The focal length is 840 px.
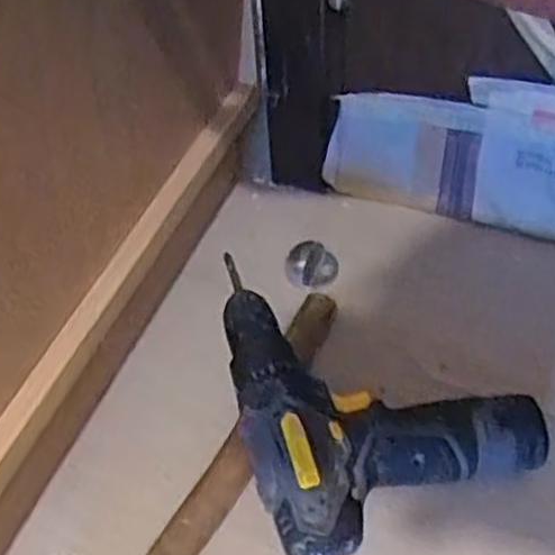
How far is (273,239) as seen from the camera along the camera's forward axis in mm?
720

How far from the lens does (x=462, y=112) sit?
65.5 centimetres

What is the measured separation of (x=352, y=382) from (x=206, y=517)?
149mm

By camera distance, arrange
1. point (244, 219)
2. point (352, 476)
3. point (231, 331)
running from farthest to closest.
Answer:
point (244, 219) > point (231, 331) > point (352, 476)

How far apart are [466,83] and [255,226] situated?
21.8 cm

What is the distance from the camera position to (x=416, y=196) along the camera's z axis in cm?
73.8

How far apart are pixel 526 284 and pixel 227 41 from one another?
1.028 ft

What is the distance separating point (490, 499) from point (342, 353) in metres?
0.15

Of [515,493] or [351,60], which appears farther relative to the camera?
[351,60]

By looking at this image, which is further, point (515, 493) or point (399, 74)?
point (399, 74)

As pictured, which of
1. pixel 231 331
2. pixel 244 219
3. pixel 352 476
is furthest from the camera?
pixel 244 219

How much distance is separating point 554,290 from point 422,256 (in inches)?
4.43

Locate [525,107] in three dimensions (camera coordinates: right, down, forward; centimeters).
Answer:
(19.0, -13.0, 63.2)

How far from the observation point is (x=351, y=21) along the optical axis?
62.1cm

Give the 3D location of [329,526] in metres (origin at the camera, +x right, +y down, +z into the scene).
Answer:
(0.032, 0.149, 0.505)

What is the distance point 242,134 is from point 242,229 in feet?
0.27

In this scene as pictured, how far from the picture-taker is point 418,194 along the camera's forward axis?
0.74 metres

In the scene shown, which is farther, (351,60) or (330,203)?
(330,203)

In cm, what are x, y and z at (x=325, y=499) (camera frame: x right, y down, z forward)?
(2.9, 13.5, 51.3)

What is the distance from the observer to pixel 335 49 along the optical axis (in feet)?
2.14

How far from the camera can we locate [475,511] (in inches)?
21.66

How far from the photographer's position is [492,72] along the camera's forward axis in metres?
0.62

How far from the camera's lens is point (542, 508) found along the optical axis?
0.55 metres
